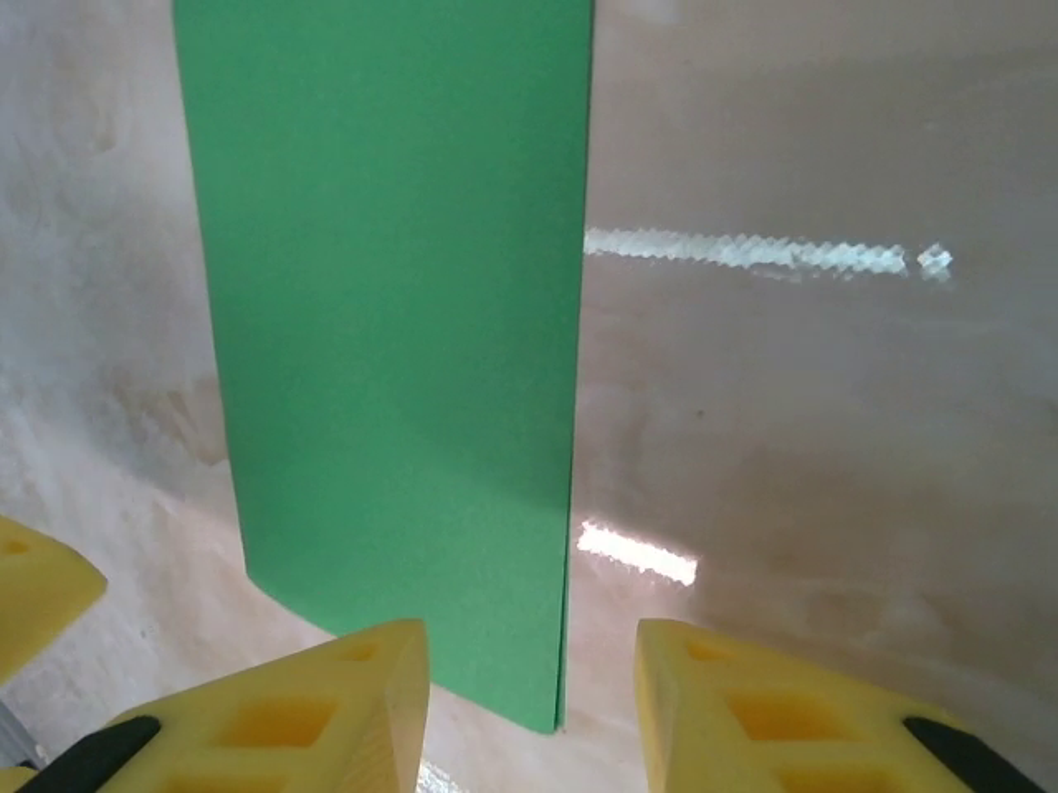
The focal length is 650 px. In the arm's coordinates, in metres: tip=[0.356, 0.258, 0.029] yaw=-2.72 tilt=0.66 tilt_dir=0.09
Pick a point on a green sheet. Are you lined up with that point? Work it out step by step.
Green sheet: pixel (390, 149)
Where the gripper would land if lowered straight down: (599, 593)
Gap right in the picture ≈ -0.040 m
Gap up in the picture ≈ 0.072 m
Picture right, in the arm's axes = (cos(yaw), sin(yaw)) = (cos(-2.72), sin(-2.72)) = (-0.912, -0.409)
Picture up, in the arm's axes = (-sin(yaw), cos(yaw)) = (0.409, -0.912)
Move = gap right · picture right + gap up · picture up = -0.040 · (-0.912, -0.409) + 0.072 · (0.409, -0.912) = (0.066, -0.049) m
New position = tip + move = (0.356, 0.258) + (0.066, -0.049) = (0.422, 0.209) m
Length of the move = √(0.066² + (-0.049)²) = 0.082 m
Lined up (within 0.02 m)? 0.082 ≥ 0.02, so no
